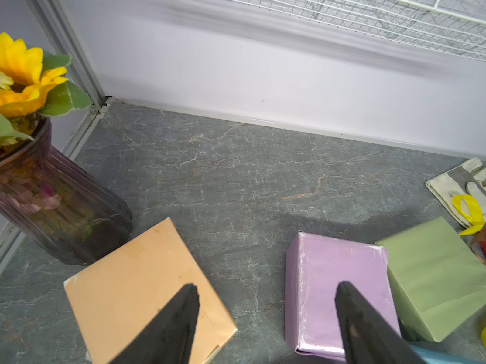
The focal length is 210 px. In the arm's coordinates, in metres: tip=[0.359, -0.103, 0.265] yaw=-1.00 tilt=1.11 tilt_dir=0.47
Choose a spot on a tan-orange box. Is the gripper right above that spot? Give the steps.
Tan-orange box: at (139, 290)
Spot straight below the gripper: (232, 322)
Gap right in the image ≈ -0.114 m
Gap up in the image ≈ 0.029 m
Image right, in the arm's axes = (cos(yaw), sin(yaw)) = (cos(-1.00), sin(-1.00)) = (0.540, -0.841)
Image up, in the arm's axes = (-sin(yaw), cos(yaw)) = (0.841, 0.540)
Move = gap right × image right + gap up × image up = -0.114 × (0.540, -0.841) + 0.029 × (0.841, 0.540) = (-0.037, 0.112) m
Goal = tip + move = (0.359, -0.103) + (-0.037, 0.112) = (0.322, 0.009) m
Distance to move = √((-0.037)² + 0.112²) = 0.118 m
Lined up (within 0.02 m)? 0.118 ≥ 0.02, so no
